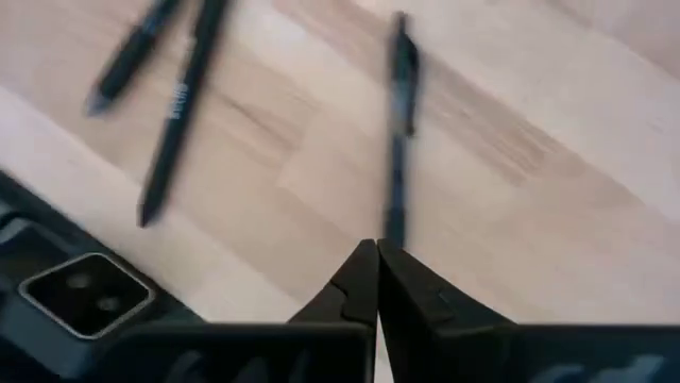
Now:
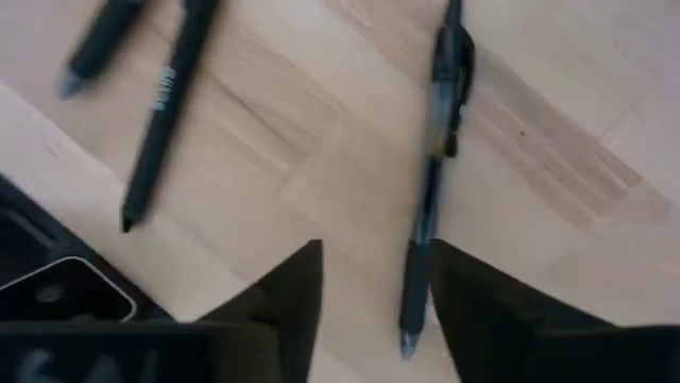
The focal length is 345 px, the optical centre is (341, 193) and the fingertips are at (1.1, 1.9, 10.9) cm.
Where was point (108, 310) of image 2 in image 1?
[129, 295]
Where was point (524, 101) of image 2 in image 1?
[462, 90]
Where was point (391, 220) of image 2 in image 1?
[368, 194]
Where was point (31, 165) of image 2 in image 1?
[56, 177]
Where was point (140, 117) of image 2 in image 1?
[155, 128]
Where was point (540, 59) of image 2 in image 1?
[469, 57]
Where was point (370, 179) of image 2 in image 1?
[348, 162]
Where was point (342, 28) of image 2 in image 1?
[318, 44]
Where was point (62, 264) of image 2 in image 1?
[87, 259]
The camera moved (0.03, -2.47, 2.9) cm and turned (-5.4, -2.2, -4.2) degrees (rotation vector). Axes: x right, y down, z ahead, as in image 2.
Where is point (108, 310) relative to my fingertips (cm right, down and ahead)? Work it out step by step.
Same point in image 1: (129, 295)
Lens distortion: small
Without the rotation = (129, 295) rotated by (5.4, 2.2, 4.2) degrees = (146, 244)
Shift in y = 244 - 310 = -66 px
Pixels from centre = 244 - 193 = 51 px
Depth = (focal length × move down - pixels from centre × move ahead) / shift = (345 × (-2.47) - 51 × 2.9) / (-66) = (-852.15 - 147.9) / (-66) = -1000.05 / (-66) = 15.2 cm
Right of the camera = (x - centre x) × depth / focal length = (108 - 341) × 15.2 / 345 = -10.3 cm
Down from the camera = (y - centre y) × depth / focal length = (310 - 193) × 15.2 / 345 = 5.2 cm
From the fingertips = (right, down, depth) - fingertips = (-10.3, 5.2, 15.2) - (1.1, 1.9, 10.9) = (-11.4, 3.3, 4.3) cm
Would the fingertips close on that exact spot? no
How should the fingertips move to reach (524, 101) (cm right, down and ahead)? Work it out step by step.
Same point in image 1: (462, 90)
Lens distortion: small
Without the rotation = (462, 90) rotated by (5.4, 2.2, 4.2) degrees = (490, 62)
Shift in y = 62 - 101 = -39 px
Pixels from centre = 62 - 193 = -131 px
Depth = (focal length × move down - pixels from centre × move ahead) / shift = (345 × (-2.47) - (-131) × 2.9) / (-39) = (-852.15 - (-379.9)) / (-39) = -472.25 / (-39) = 12.1 cm
Right of the camera = (x - centre x) × depth / focal length = (524 - 341) × 12.1 / 345 = 6.4 cm
Down from the camera = (y - centre y) × depth / focal length = (101 - 193) × 12.1 / 345 = -3.2 cm
From the fingertips = (right, down, depth) - fingertips = (6.4, -3.2, 12.1) - (1.1, 1.9, 10.9) = (5.3, -5.1, 1.2) cm
Would the fingertips close on that exact spot? no
